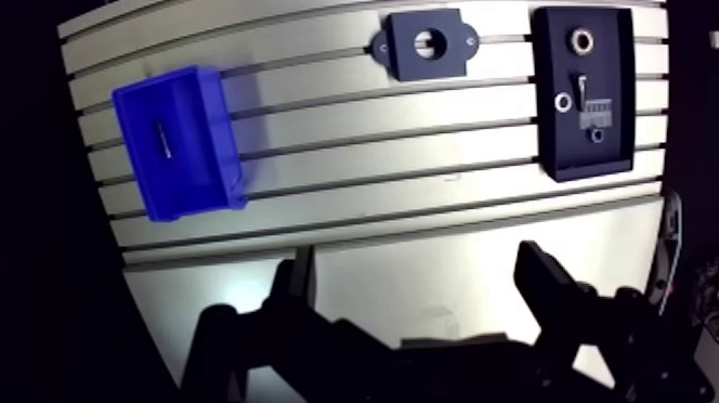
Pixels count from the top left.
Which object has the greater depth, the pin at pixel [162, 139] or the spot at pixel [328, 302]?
The spot at pixel [328, 302]

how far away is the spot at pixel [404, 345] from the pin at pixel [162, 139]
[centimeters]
42.8 cm

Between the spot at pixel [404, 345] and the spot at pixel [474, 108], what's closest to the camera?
The spot at pixel [474, 108]

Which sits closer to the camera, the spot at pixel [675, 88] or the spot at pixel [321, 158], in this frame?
The spot at pixel [321, 158]

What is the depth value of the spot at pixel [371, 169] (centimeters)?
48.3 cm

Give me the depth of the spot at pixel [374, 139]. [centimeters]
47.6 cm

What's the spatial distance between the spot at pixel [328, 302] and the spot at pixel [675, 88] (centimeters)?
146.0 cm

